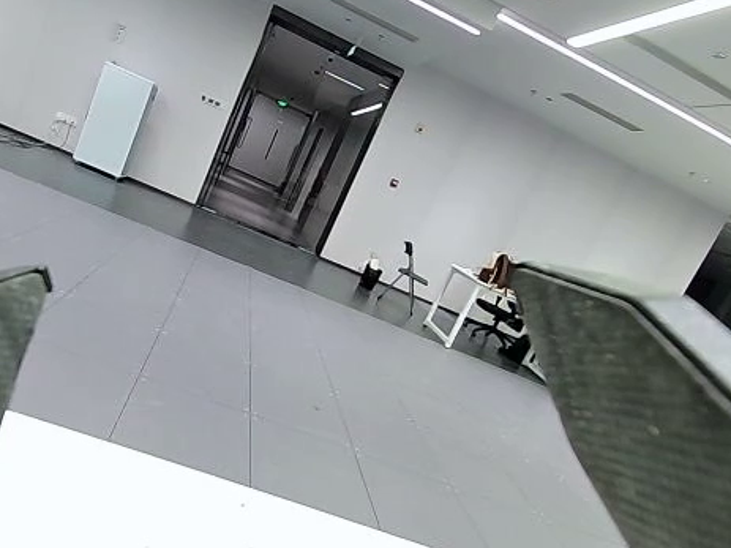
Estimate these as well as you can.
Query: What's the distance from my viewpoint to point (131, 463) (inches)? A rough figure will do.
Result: 17 in.
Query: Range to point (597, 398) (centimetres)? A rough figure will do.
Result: 8 cm.
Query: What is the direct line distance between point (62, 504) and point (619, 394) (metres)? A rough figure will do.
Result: 0.41 m.
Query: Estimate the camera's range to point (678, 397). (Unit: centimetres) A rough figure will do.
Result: 6 cm.
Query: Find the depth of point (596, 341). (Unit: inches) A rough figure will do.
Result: 3 in.
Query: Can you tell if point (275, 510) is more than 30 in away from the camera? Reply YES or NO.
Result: NO.
